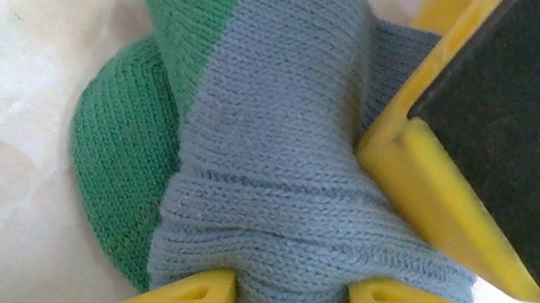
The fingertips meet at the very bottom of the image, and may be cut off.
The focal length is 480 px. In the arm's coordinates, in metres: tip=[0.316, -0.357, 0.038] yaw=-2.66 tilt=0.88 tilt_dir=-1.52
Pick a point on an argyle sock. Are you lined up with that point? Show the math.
Argyle sock: at (278, 64)
Going straight down, the gripper lands at: (289, 294)
Gap right in the picture ≈ -0.011 m
Gap up in the picture ≈ 0.040 m
Picture right, in the arm's axes = (cos(yaw), sin(yaw)) = (cos(-2.66), sin(-2.66)) = (-0.886, -0.463)
Picture up, in the arm's axes = (-sin(yaw), cos(yaw)) = (0.463, -0.886)
Move = gap right · picture right + gap up · picture up = -0.011 · (-0.886, -0.463) + 0.040 · (0.463, -0.886) = (0.028, -0.030) m
New position = tip + move = (0.316, -0.357) + (0.028, -0.030) = (0.344, -0.387) m
Distance to move = √(0.028² + (-0.030)²) = 0.041 m
Lined up (within 0.02 m)? 0.041 ≥ 0.02, so no
